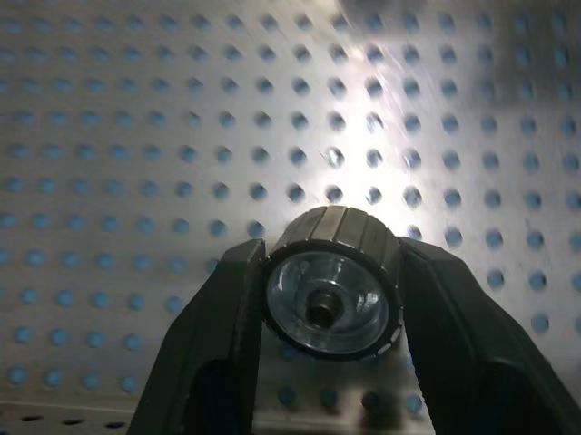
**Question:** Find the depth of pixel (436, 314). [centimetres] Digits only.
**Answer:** 7.5

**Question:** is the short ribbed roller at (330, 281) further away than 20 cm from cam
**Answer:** No.

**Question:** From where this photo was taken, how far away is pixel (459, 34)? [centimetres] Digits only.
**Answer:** 14.2

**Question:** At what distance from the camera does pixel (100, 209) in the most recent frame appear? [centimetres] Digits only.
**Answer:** 14.4

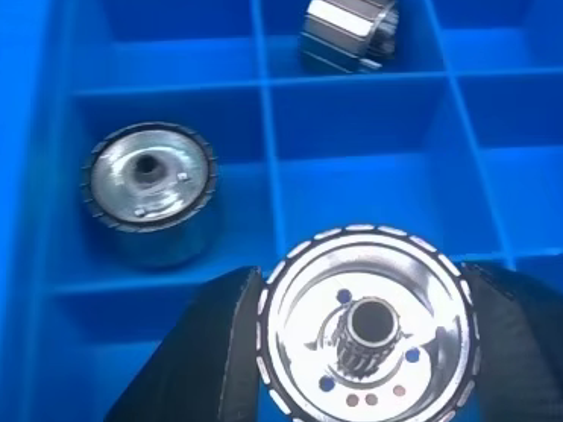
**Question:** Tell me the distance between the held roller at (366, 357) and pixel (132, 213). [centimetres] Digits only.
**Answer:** 8.3

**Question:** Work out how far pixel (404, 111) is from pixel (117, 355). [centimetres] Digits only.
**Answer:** 10.8

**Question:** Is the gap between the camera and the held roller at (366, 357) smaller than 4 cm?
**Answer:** No.

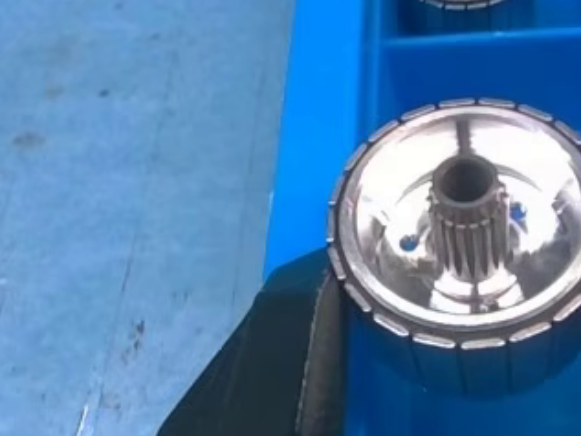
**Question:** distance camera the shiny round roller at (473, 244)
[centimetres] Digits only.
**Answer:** 9.0

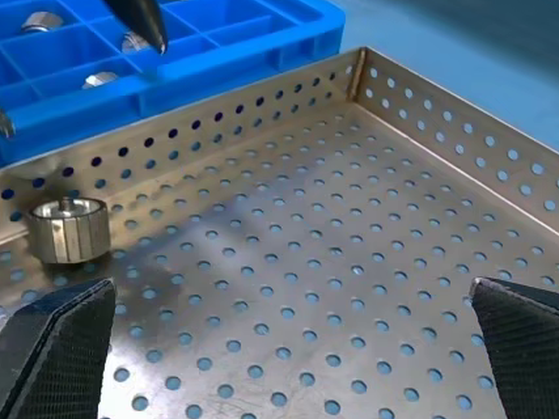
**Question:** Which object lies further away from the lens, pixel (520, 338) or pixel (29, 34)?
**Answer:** pixel (29, 34)

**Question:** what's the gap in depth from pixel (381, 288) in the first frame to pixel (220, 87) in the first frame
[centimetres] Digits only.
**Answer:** 5.7

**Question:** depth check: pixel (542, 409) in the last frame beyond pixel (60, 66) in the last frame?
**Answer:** No.

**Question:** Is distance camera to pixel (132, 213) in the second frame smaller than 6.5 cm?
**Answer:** No.

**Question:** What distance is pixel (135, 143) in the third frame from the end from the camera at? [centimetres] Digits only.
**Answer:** 16.4

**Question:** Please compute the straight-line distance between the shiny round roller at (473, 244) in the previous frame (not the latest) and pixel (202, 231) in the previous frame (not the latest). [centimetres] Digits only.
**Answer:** 11.4

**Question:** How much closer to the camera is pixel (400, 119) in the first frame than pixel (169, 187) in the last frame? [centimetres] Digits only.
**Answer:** 14.2

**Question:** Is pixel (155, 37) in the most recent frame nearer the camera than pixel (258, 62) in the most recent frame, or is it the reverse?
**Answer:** pixel (155, 37) in the most recent frame

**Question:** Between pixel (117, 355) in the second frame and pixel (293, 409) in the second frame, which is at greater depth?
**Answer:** pixel (117, 355) in the second frame

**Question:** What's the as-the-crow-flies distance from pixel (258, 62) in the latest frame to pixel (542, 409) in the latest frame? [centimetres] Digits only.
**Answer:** 25.2

